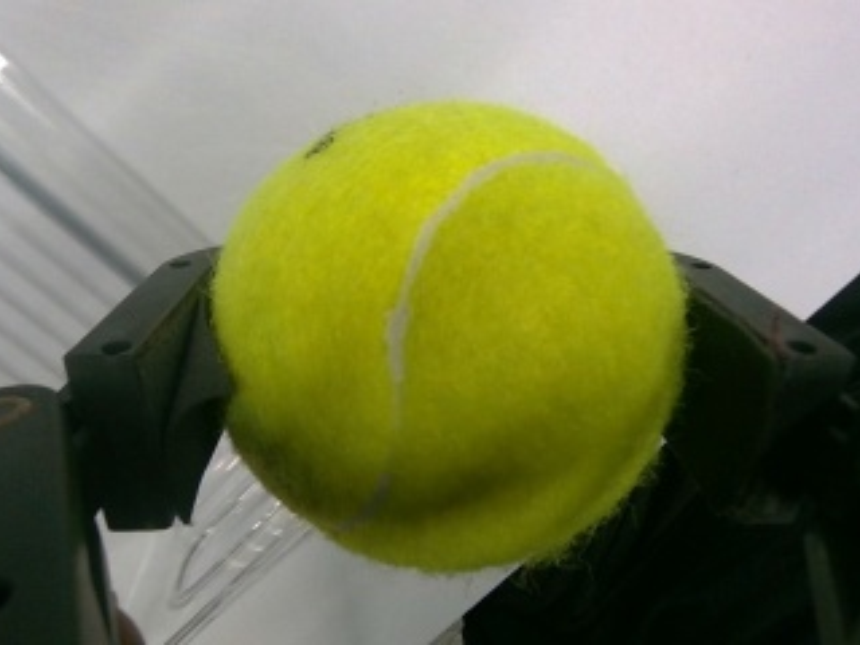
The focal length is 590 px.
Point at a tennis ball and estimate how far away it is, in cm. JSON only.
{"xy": [447, 288], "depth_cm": 7.1}
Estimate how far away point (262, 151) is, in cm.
18.5
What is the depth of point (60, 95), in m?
0.172
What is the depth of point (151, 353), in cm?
7.6
